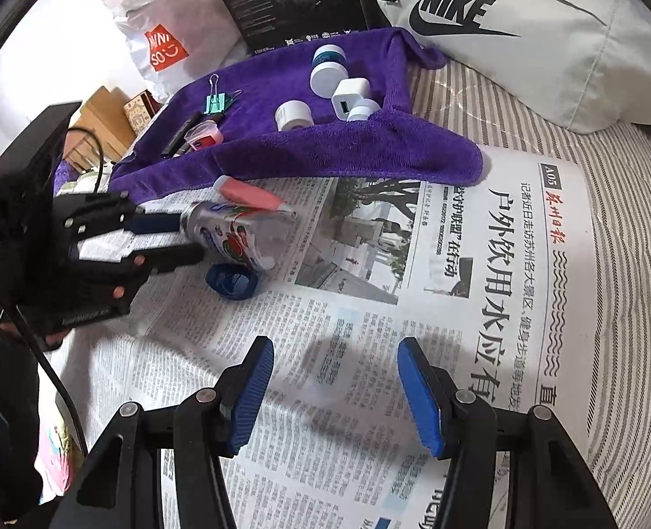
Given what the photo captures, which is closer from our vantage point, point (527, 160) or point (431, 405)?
point (431, 405)

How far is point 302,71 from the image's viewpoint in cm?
27.5

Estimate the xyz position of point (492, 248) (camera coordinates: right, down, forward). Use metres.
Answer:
(0.089, -0.009, 0.128)

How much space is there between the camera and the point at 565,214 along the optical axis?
0.373ft

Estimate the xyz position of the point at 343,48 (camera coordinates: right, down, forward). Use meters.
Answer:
(0.018, -0.253, 0.247)

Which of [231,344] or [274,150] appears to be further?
[274,150]

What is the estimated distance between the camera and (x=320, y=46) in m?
0.25

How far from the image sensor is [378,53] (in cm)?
23.4

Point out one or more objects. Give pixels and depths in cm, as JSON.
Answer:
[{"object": "bottle", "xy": [236, 237], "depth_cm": 15.1}]

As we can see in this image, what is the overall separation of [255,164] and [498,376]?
206mm

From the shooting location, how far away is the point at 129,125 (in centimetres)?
68.9

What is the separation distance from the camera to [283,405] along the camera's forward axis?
0.12 meters

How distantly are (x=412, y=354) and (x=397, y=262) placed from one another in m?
0.06

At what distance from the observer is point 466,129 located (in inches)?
6.85

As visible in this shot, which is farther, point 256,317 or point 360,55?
point 360,55

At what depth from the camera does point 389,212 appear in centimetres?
15.9

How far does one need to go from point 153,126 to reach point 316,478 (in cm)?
43.1

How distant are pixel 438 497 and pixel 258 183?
235 millimetres
